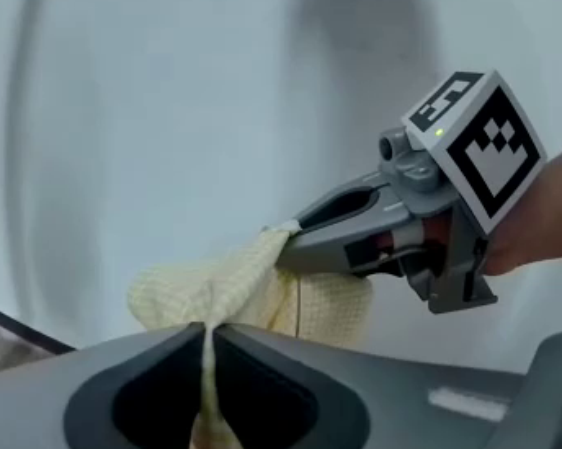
measured depth of point x=59, y=71: 0.252 m
depth reading for point x=164, y=239: 0.405 m
measured depth of point x=154, y=57: 0.290 m
point x=165, y=217 distance to camera: 0.391 m
closest between point x=366, y=167 and point x=142, y=149: point x=142, y=149
point x=10, y=72 z-depth: 0.219 m
est. distance point x=164, y=239 to point x=154, y=57: 0.308 m
